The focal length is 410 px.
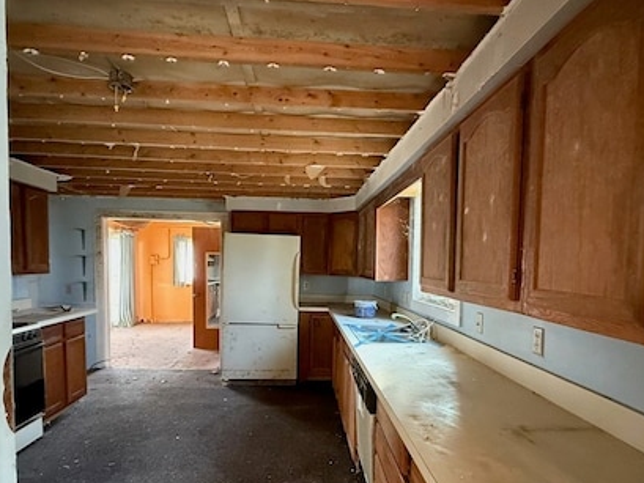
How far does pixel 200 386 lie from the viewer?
4612mm

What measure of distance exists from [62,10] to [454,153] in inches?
66.4

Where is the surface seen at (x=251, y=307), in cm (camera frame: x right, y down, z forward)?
(-81, 79, 474)

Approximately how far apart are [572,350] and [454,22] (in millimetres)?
1353

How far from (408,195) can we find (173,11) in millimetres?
1878

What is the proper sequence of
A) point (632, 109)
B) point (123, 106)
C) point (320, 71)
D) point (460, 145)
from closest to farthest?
point (632, 109) → point (460, 145) → point (320, 71) → point (123, 106)

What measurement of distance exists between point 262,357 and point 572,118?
13.8 feet

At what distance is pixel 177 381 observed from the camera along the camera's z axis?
4817 mm

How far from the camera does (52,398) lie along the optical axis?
357 cm

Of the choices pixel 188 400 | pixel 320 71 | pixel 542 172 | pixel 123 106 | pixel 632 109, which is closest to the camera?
pixel 632 109

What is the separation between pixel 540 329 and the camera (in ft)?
5.30

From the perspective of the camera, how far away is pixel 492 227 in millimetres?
1465

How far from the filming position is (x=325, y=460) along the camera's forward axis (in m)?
2.82

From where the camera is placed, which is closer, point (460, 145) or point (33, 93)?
point (460, 145)

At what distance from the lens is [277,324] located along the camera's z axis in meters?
4.74

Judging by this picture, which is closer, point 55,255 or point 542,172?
point 542,172

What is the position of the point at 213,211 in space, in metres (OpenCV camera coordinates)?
(-1.43, -0.35, 5.60)

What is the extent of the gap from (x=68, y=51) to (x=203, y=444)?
2.67 metres

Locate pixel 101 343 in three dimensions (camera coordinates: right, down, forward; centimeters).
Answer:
(-291, 139, 545)

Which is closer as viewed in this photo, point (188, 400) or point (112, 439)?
point (112, 439)

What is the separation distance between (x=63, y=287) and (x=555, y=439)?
5.49m

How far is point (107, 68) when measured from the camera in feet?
7.48

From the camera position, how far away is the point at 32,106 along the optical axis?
9.36 ft
